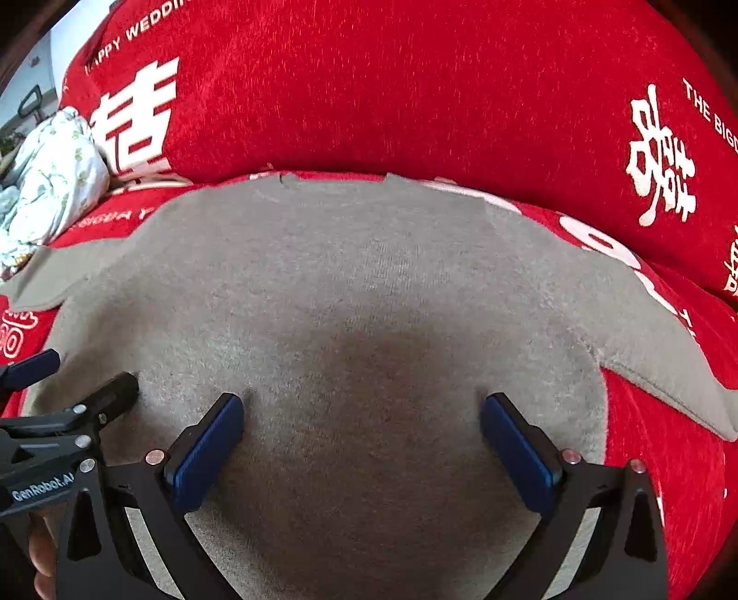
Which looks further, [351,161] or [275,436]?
[351,161]

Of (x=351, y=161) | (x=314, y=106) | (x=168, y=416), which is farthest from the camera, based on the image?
(x=351, y=161)

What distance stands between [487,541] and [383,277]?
151 mm

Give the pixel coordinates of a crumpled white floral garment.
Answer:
(51,176)

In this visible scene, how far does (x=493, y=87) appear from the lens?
199 millimetres

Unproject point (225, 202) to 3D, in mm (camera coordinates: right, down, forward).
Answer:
(-148, -122, 266)

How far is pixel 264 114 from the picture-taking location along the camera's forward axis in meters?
0.279

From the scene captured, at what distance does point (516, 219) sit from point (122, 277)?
0.364 metres

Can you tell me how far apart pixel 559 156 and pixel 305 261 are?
0.300 metres

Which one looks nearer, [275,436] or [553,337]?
[275,436]

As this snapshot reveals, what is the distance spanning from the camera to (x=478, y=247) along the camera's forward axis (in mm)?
198

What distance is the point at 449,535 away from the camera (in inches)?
3.13

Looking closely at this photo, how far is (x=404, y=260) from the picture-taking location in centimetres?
18.5

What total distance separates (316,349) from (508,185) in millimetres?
306

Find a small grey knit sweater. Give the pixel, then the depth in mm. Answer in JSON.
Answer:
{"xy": [351, 268], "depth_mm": 179}

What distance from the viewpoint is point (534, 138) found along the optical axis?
222 millimetres

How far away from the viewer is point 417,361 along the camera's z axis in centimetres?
13.2

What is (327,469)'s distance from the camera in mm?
99

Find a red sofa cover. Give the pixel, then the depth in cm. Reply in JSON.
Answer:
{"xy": [415, 93], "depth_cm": 22.9}

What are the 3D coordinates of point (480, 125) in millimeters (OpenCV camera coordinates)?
(128, -203, 235)
